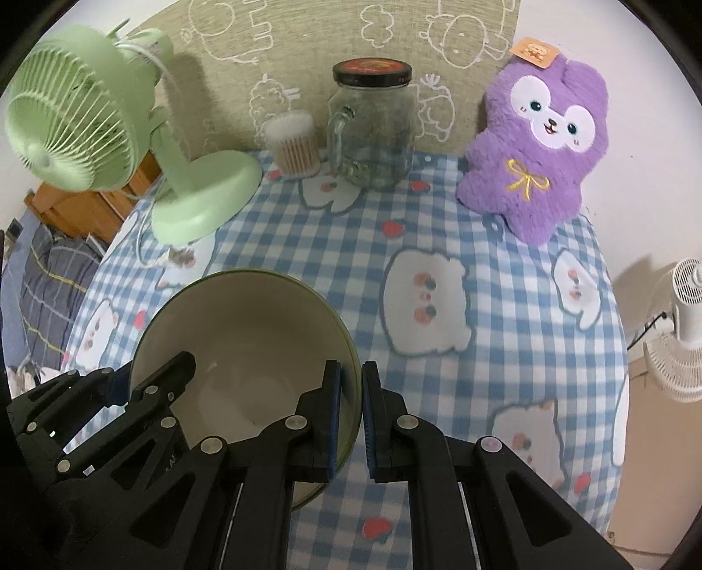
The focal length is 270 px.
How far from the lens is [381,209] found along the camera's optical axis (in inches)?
10.74

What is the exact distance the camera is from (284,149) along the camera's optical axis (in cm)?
26.3

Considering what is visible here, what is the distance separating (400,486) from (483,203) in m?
0.272

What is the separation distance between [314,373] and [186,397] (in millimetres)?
83

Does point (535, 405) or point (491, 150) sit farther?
point (491, 150)

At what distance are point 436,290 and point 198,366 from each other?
0.634ft

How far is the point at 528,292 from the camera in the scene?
219 mm

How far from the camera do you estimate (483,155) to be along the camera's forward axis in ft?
0.706

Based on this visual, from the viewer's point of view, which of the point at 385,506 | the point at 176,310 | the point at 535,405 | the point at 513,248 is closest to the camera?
the point at 176,310

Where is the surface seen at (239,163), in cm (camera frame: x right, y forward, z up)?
(-14.6, 30.7, 18.4)

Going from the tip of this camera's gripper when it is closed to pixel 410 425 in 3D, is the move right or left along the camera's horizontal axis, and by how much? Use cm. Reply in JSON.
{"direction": "right", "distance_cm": 1.8}

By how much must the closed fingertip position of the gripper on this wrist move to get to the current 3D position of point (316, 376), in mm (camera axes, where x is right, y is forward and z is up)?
(-19, 11, -4)

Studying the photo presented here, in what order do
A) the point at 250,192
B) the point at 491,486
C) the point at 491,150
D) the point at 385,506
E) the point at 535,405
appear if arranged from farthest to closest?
the point at 250,192
the point at 491,150
the point at 535,405
the point at 385,506
the point at 491,486

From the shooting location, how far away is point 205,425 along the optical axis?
0.138m

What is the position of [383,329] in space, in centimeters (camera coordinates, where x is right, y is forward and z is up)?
(2.8, 21.5, -2.3)

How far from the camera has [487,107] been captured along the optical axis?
20.0cm

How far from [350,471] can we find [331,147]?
0.930ft

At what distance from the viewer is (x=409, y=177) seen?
0.962 ft

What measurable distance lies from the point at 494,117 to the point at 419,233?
5.88 inches

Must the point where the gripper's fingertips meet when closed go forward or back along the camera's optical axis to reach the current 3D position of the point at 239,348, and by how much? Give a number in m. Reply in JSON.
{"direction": "forward", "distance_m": 0.025}

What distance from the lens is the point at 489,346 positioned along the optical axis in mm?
202

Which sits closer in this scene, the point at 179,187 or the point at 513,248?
the point at 513,248

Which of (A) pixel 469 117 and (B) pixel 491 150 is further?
(A) pixel 469 117

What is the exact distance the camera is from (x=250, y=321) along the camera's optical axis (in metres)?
0.152

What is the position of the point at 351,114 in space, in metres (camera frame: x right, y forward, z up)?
(0.002, 0.200, 0.167)

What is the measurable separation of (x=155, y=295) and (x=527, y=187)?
0.402m

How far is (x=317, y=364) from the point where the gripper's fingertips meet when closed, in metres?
0.020
